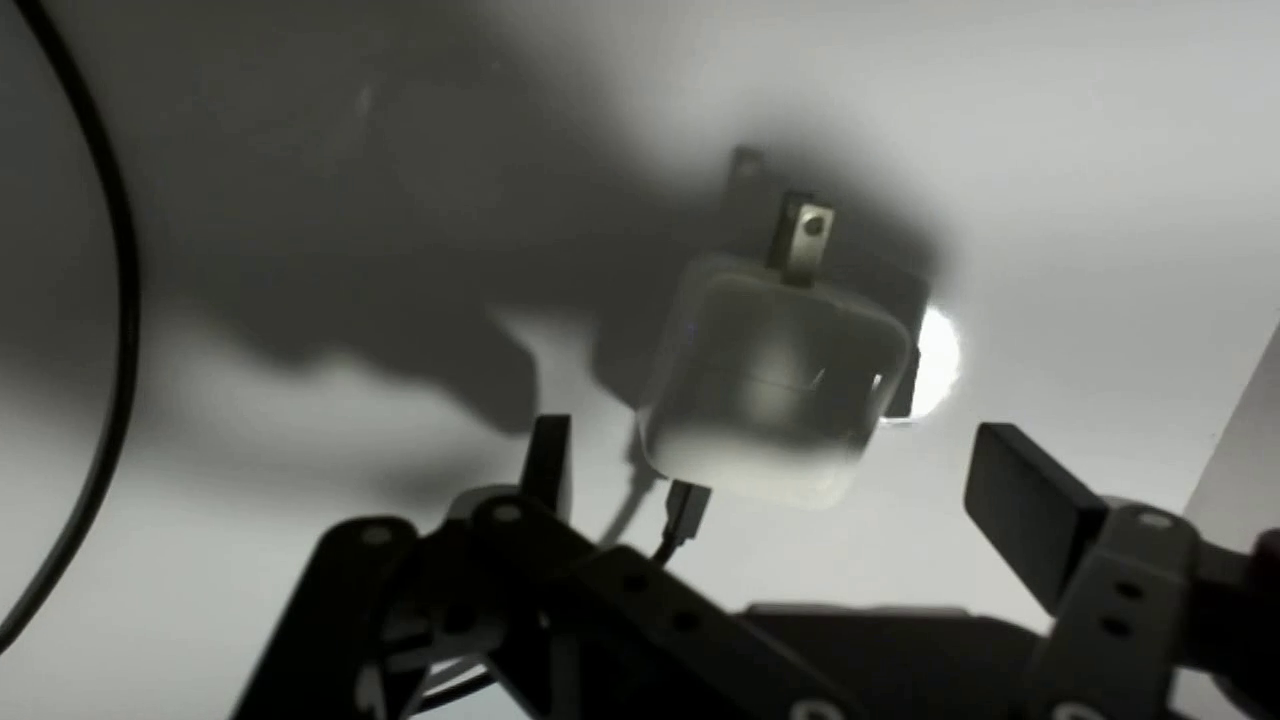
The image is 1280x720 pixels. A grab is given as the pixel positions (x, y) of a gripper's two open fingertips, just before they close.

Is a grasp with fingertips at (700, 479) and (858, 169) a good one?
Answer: Yes

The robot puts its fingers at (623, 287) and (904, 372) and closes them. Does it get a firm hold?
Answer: Yes

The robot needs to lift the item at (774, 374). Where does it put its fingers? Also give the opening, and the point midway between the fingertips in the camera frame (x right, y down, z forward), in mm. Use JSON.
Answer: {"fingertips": [[598, 259], [862, 479]], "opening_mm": 84, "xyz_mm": [22, 3, 166]}

